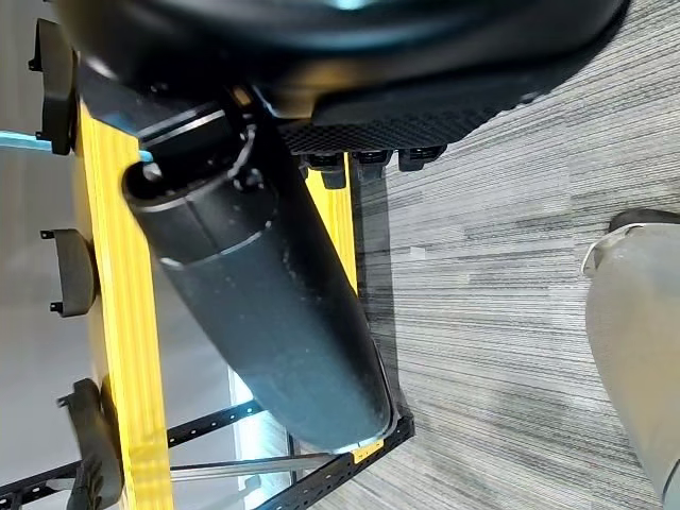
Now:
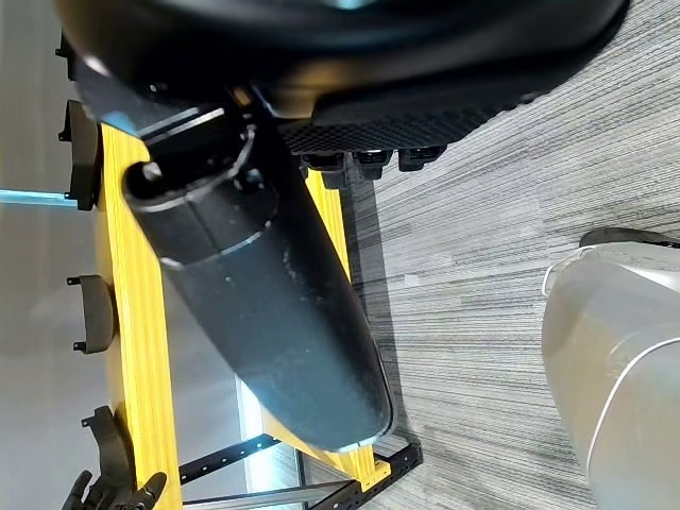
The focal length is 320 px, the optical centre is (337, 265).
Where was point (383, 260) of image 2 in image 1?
[388, 230]
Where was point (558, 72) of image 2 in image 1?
on the gripper
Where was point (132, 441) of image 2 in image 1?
[117, 417]
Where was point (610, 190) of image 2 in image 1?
[651, 168]
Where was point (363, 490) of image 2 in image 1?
[356, 461]
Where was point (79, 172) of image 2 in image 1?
[51, 108]
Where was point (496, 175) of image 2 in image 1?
[524, 143]
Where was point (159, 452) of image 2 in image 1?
[146, 427]
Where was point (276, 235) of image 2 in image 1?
on the gripper
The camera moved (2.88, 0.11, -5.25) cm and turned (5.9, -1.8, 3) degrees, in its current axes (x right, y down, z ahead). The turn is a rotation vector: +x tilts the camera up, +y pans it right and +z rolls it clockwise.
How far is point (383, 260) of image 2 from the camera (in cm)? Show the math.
Match in image 1: (388, 230)
Lens distortion: small
Without the rotation = (388, 230) rotated by (-5.9, 1.8, -3) degrees = (397, 260)
Disparity in x = 397 - 383 = 14 px
Pixels from centre = 397 - 337 = 60 px
Depth = (focal length · move right - pixels from centre · move ahead) / disparity = (320 · 2.88 - 60 · (-5.25)) / 14 = (921.6 - (-315)) / 14 = 1236.6 / 14 = 88.3 cm
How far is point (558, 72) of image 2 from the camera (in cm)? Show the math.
Match in image 1: it moves with the camera, so can't triangulate
Depth ≈ 5.0 cm
